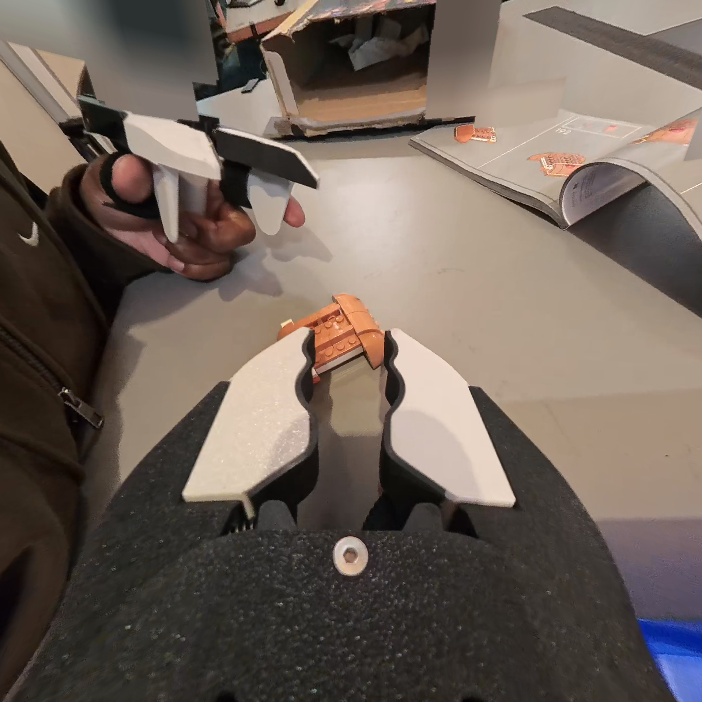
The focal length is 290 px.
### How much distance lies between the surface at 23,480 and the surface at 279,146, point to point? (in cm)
22.7 cm

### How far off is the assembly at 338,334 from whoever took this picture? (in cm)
It's 17.8 cm away.

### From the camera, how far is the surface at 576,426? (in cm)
Around 14.9 cm.

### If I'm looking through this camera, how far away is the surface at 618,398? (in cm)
Maybe 15.3 cm.

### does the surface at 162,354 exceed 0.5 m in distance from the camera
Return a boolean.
False

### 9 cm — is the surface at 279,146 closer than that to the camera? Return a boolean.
False

